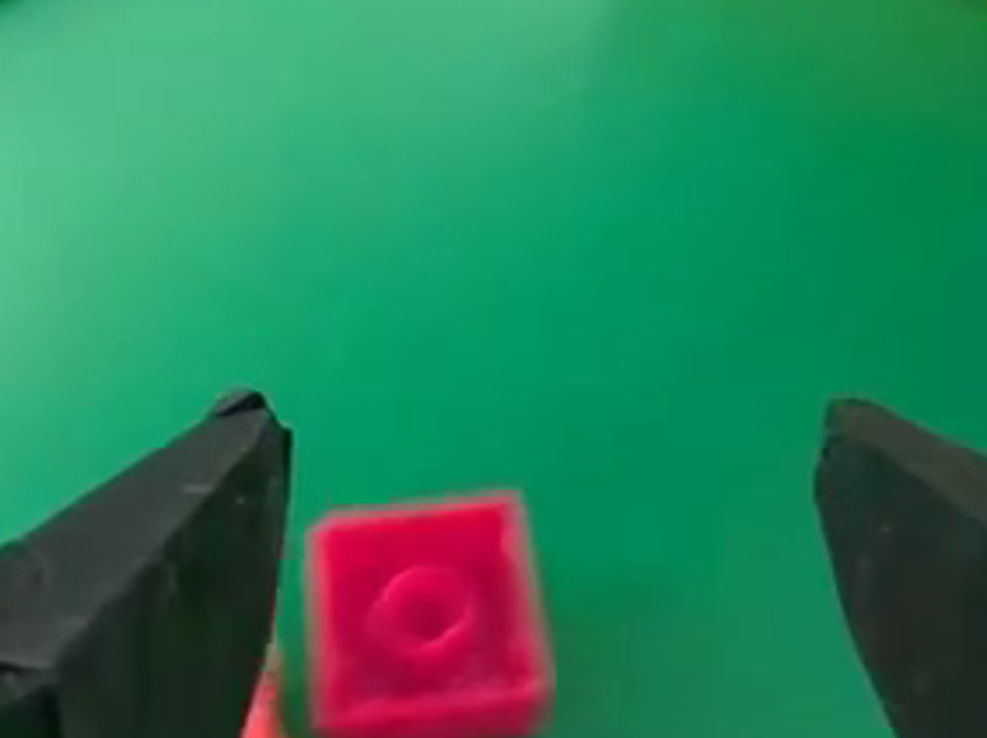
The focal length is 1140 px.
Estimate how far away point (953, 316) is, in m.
0.24
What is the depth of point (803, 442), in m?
0.22
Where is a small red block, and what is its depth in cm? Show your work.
Position in the image: (425, 624)
Endpoints: (312, 642), (542, 619)
Size in the image = √((542 - 312)² + (642 - 619)²) = 231 px
Physical size ≈ 3.6 cm
Distance from the camera = focal length · physical size / size in the image = 1140 · 3.6 / 231 = 17.8 cm
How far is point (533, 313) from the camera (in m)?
0.24
